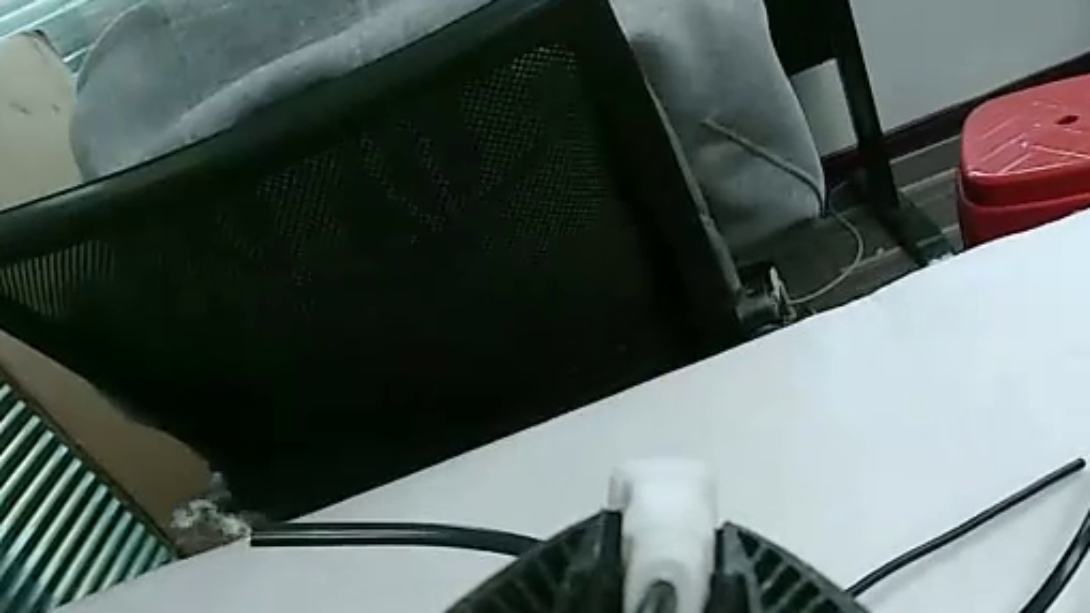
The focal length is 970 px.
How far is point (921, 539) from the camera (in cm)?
34.2
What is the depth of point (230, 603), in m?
0.473
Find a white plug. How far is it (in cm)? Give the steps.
Position in the image: (667, 504)
Edge pixels: (622, 550), (714, 550)
Apparent span = 714 − 622 = 92 px
Actual span ≈ 1.2 cm
Depth = focal length × actual span ÷ apparent span = 970 × 1.2 ÷ 92 = 12.7 cm
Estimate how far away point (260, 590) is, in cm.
47.1
